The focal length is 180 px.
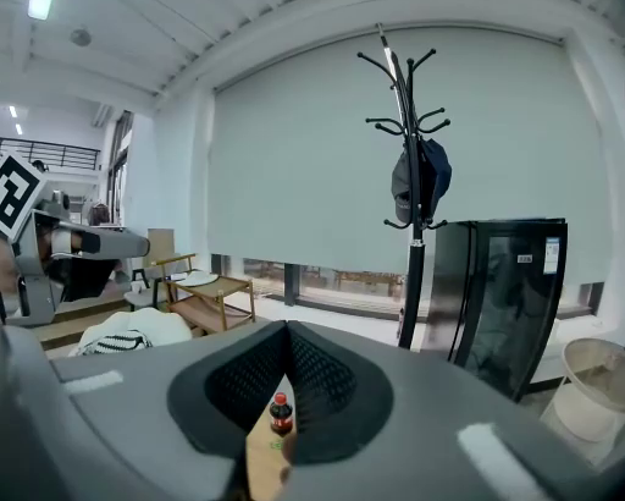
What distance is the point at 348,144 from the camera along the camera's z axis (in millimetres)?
1001

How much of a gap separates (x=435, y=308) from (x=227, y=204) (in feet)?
5.04

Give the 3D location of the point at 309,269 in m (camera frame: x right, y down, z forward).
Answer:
(-0.021, 0.138, 1.351)

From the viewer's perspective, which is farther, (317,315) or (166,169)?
(166,169)

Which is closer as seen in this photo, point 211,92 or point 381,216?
point 381,216

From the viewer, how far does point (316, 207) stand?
113.4cm

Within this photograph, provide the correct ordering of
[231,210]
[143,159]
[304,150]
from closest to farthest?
[304,150]
[231,210]
[143,159]

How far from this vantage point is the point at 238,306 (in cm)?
129.4

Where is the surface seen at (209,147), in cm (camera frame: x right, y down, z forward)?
(-94.8, -95.0, 139.1)

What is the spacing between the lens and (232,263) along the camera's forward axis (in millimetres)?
1653

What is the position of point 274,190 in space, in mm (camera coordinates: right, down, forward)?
(-265, -421, 1221)

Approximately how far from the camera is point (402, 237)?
98.8cm

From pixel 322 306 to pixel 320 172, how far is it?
0.91 m

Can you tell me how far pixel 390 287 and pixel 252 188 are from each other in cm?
119.0

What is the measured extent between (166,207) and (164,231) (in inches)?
10.11

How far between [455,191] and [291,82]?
1.32 meters

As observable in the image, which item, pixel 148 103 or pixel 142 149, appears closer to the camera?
pixel 148 103

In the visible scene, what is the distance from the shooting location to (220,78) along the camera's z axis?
3.851 feet

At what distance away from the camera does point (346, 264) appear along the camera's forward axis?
112.7 cm

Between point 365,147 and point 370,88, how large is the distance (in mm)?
406

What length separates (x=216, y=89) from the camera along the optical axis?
4.190ft

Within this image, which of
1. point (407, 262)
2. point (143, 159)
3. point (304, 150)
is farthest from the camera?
point (143, 159)

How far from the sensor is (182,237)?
56.45 inches
